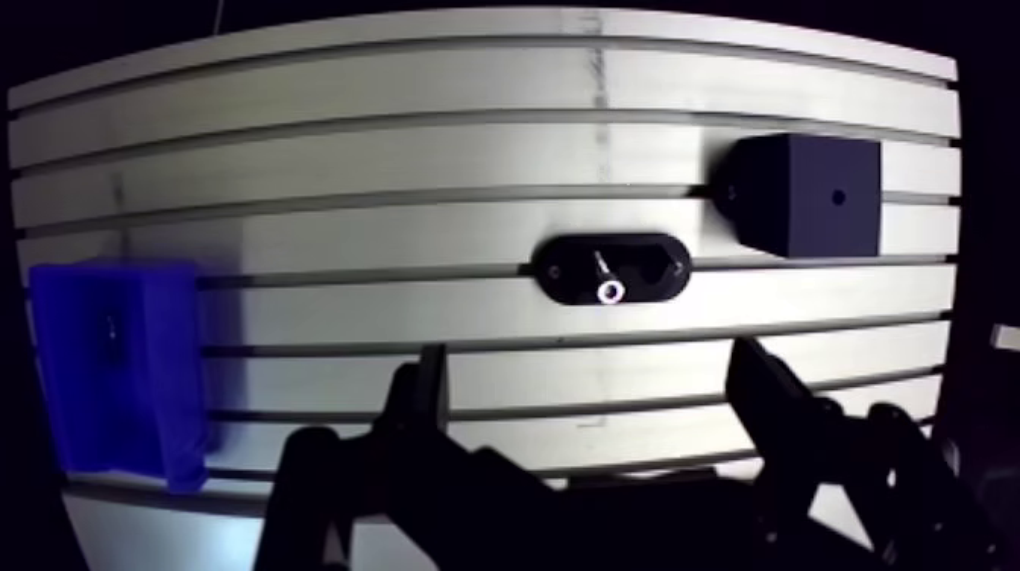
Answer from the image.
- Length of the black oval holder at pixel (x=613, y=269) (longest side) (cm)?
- ~11.4 cm
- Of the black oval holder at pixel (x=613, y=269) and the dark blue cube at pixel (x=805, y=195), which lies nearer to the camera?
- The dark blue cube
